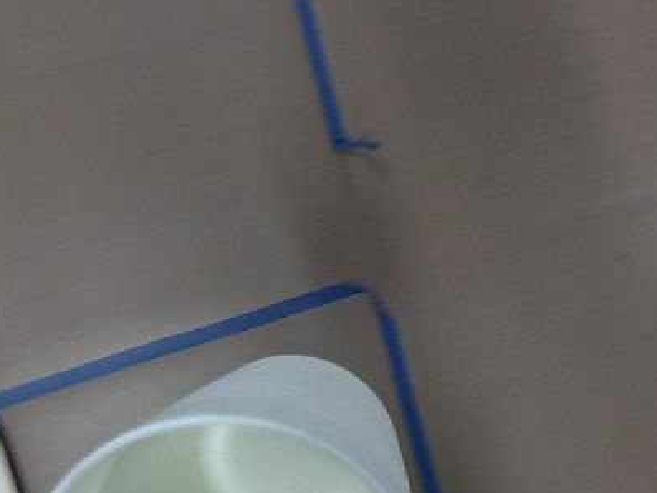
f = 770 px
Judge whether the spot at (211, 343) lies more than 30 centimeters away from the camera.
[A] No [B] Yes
[B] Yes
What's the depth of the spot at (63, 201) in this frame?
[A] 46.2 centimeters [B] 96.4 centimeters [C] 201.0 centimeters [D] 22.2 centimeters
[A] 46.2 centimeters
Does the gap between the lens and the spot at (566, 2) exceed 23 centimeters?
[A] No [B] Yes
[B] Yes
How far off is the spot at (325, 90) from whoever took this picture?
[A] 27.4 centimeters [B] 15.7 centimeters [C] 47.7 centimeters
[C] 47.7 centimeters
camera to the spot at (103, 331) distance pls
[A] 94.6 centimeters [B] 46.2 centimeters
[B] 46.2 centimeters
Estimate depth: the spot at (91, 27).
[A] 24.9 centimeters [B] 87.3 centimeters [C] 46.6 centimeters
[C] 46.6 centimeters
